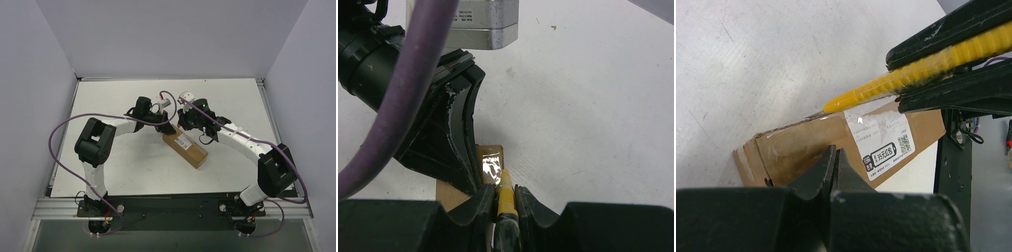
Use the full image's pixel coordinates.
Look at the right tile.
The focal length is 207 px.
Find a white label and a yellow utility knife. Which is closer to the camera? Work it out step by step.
White label: at (881, 139), depth ≈ 18.7 cm
Yellow utility knife: at (902, 79), depth ≈ 9.9 cm
Depths: 9.9 < 18.7
Closer: yellow utility knife
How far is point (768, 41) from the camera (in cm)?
21.6
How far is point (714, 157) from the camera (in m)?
0.168
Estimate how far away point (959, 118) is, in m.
0.462
